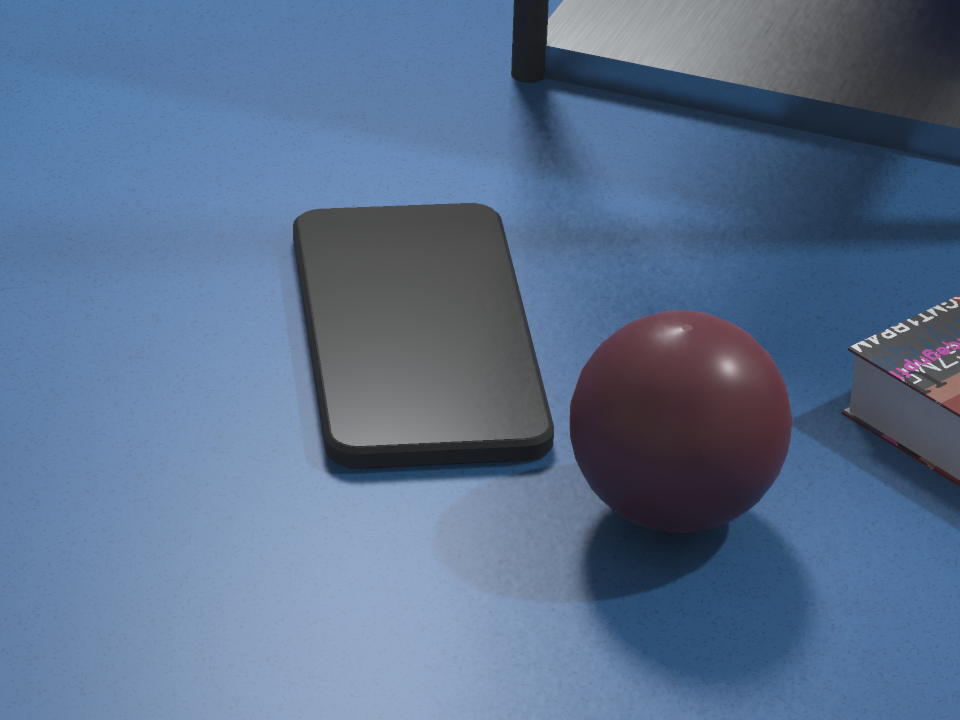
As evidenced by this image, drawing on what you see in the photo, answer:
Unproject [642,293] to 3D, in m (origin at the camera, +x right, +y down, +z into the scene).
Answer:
(0.055, -0.022, 1.148)

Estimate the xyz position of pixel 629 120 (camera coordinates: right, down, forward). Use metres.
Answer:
(0.055, -0.088, 1.248)

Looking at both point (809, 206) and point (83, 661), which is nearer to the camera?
point (83, 661)

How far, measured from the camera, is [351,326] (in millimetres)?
1110

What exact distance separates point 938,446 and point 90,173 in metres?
0.33

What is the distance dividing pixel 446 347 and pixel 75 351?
12.1 centimetres

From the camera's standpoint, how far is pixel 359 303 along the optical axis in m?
1.12

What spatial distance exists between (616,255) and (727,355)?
0.571 ft

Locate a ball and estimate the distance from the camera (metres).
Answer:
(680, 421), 0.990 metres

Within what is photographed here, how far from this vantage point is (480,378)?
1086mm

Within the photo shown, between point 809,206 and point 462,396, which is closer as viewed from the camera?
point 462,396

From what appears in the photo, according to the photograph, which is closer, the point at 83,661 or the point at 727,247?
the point at 83,661

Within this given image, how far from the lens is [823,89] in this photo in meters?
1.24

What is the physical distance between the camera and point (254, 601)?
3.273ft

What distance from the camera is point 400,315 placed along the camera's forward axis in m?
1.12

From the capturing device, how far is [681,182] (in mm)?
1211

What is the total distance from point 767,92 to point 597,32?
74 millimetres

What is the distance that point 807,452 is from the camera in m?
1.07
